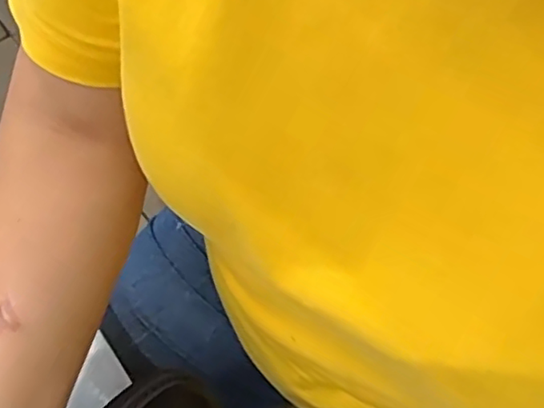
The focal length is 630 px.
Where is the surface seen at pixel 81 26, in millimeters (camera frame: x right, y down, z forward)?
(-80, -75, 255)

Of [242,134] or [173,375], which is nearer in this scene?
[242,134]

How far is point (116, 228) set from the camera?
31.9 cm

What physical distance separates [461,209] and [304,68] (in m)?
0.063

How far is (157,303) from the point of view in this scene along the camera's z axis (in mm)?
485

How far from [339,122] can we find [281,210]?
37mm

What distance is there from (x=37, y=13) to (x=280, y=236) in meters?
0.149

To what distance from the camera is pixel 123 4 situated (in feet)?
0.699

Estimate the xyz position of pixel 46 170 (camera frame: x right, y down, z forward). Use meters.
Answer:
(-0.110, -0.016, 0.294)

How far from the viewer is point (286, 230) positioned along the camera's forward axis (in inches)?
8.73

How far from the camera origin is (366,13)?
192 mm

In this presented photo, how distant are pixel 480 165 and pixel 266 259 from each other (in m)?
0.085

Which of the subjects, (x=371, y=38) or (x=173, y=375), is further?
(x=173, y=375)

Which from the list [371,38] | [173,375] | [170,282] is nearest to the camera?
[371,38]

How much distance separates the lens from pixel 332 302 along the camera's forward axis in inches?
9.04

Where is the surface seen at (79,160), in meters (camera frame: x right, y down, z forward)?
(-0.093, -0.021, 0.296)

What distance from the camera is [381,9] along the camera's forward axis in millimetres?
190

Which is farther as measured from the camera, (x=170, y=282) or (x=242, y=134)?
(x=170, y=282)

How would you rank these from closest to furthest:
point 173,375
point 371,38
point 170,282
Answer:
1. point 371,38
2. point 173,375
3. point 170,282

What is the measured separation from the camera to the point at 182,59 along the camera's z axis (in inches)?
8.25

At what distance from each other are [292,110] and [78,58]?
115 mm

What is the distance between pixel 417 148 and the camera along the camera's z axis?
0.643 ft

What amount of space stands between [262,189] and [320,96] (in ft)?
0.124
